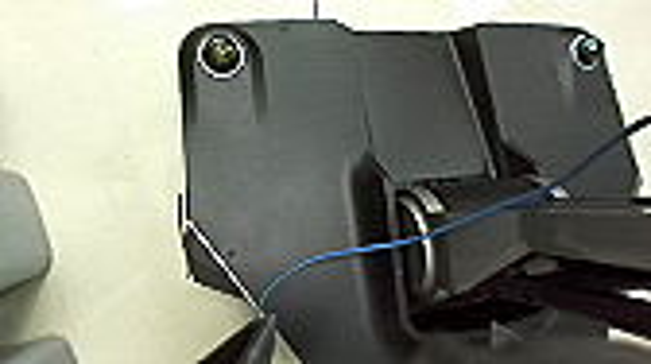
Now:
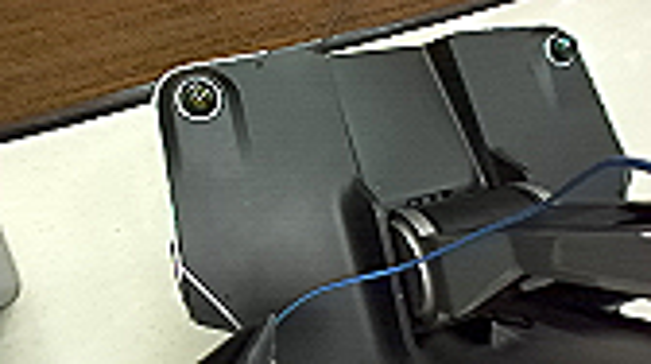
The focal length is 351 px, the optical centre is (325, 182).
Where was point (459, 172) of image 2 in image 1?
[470, 160]
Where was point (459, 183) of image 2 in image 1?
[468, 171]
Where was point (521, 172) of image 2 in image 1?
[533, 167]
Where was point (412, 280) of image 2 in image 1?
[414, 255]
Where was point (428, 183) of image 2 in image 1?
[438, 168]
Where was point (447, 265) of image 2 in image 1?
[451, 241]
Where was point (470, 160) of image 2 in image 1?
[482, 150]
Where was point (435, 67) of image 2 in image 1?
[458, 55]
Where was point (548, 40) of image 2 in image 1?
[575, 42]
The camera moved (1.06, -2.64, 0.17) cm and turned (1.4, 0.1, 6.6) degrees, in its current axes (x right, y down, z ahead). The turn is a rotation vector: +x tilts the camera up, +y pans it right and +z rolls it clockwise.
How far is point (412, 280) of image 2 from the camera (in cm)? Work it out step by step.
Same point in image 1: (414, 255)
Lens distortion: small
With the camera's turn undone = (414, 255) rotated by (-1.4, -0.1, -6.6) degrees = (422, 253)
Shift in y = 253 - 280 = -27 px
Pixels from centre = 253 - 182 = 71 px
Depth = (focal length * move down - pixels from centre * move ahead) / shift = (351 * (-2.64) - 71 * 0.17) / (-27) = (-926.64 - 12.07) / (-27) = -938.71 / (-27) = 34.8 cm
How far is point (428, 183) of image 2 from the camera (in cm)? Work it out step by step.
Same point in image 1: (438, 168)
Lens distortion: small
With the camera's turn undone = (438, 168) rotated by (-1.4, -0.1, -6.6) degrees = (435, 164)
Shift in y = 164 - 183 = -19 px
Pixels from centre = 164 - 182 = -18 px
Depth = (focal length * move down - pixels from centre * move ahead) / shift = (351 * (-2.64) - (-18) * 0.17) / (-19) = (-926.64 - (-3.06)) / (-19) = -923.58 / (-19) = 48.6 cm
